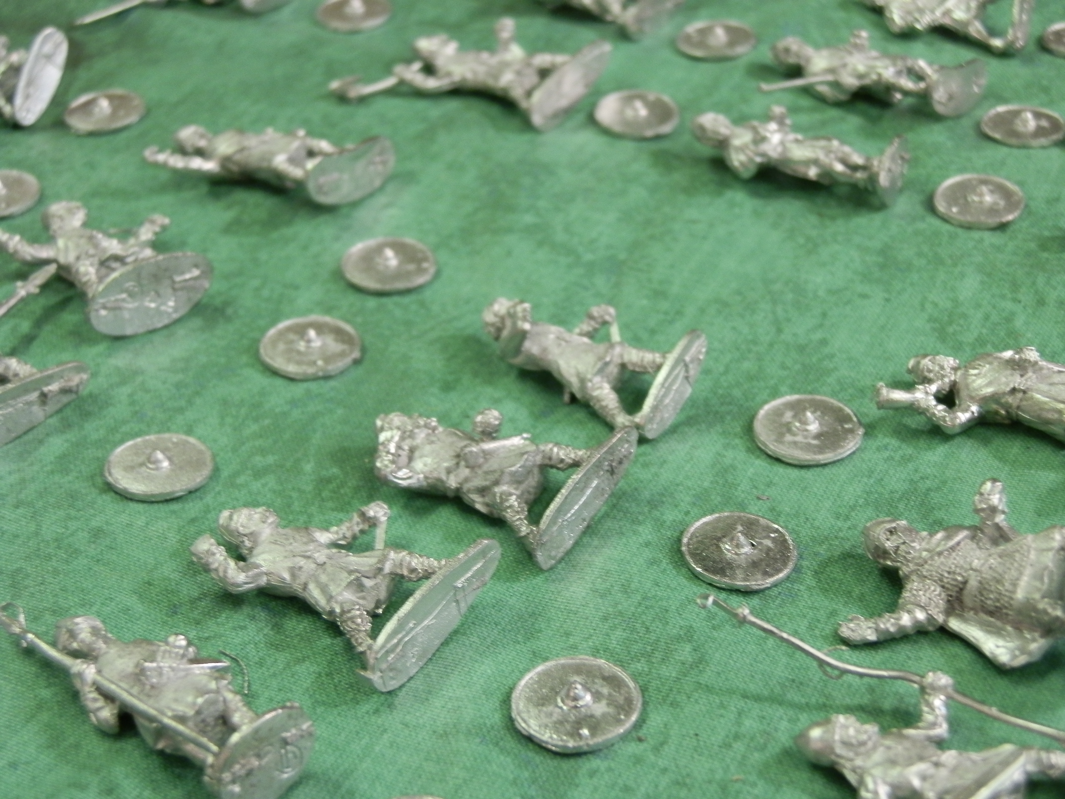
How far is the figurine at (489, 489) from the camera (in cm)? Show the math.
Edges: (376, 423), (633, 456)
Real span ≈ 3.1 cm
Span in the image = √((633 − 376)² + (456 − 423)²) = 259 px
Focal length ≈ 1870 px
Depth = focal length × real span / span in the image = 1870 × 3.1 / 259 = 22.4 cm
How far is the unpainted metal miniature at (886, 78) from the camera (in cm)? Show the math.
Edges: (773, 56), (985, 84)
Real span ≈ 3.5 cm
Span in the image = √((985 − 773)² + (84 − 56)²) = 214 px
Depth = focal length × real span / span in the image = 1870 × 3.5 / 214 = 30.6 cm
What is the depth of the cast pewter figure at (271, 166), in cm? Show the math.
Edges: (143, 153), (390, 174)
Real span ≈ 3.8 cm
Span in the image = √((390 − 143)² + (174 − 153)²) = 248 px
Depth = focal length × real span / span in the image = 1870 × 3.8 / 248 = 28.7 cm
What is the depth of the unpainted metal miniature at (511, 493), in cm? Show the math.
Edges: (375, 427), (631, 460)
Real span ≈ 3.0 cm
Span in the image = √((631 − 375)² + (460 − 427)²) = 258 px
Depth = focal length × real span / span in the image = 1870 × 3.0 / 258 = 21.7 cm
